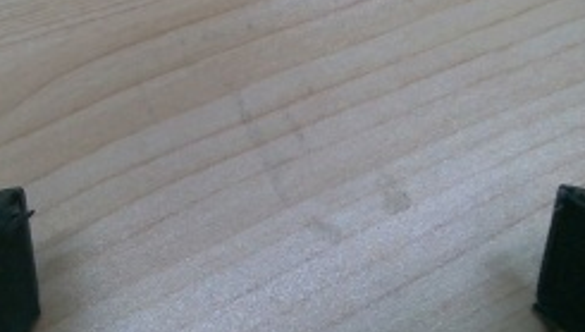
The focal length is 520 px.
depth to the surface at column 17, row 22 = 12 centimeters
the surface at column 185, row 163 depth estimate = 11 centimeters
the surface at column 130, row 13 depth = 13 centimeters
